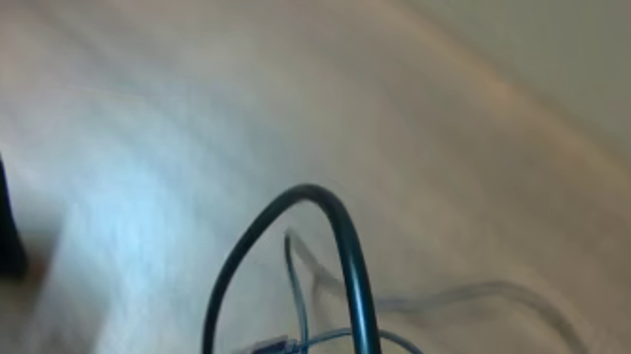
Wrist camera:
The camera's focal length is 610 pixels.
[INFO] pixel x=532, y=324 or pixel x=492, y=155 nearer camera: pixel x=532, y=324
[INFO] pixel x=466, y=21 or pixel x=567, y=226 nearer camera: pixel x=567, y=226
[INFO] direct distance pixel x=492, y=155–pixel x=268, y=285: 20.6 centimeters
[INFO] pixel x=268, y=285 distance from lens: 41.1 centimeters
